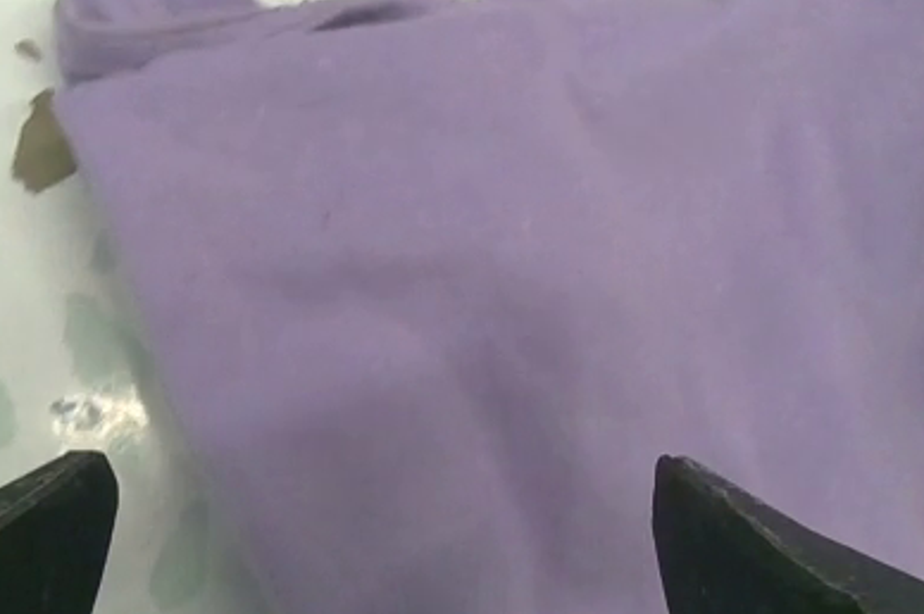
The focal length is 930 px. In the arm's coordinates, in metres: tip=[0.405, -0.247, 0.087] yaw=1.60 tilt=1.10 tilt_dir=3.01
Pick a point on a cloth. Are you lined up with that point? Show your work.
Cloth: at (467, 258)
Going straight down, the gripper lands at: (312, 492)
Error right in the picture ≈ 0.034 m
Error up in the picture ≈ 0.054 m
Picture right, in the arm's axes = (cos(yaw), sin(yaw)) = (cos(1.60), sin(1.60)) = (-0.029, 1.000)
Picture up, in the arm's axes = (-sin(yaw), cos(yaw)) = (-1.000, -0.029)
Move = error right × picture right + error up × picture up = 0.034 × (-0.029, 1.000) + 0.054 × (-1.000, -0.029) = (-0.055, 0.032) m
New position = tip + move = (0.405, -0.247) + (-0.055, 0.032) = (0.350, -0.215) m
Length of the move = √((-0.055)² + 0.032²) = 0.064 m
Lined up (within 0.02 m)? 0.064 ≥ 0.02, so no
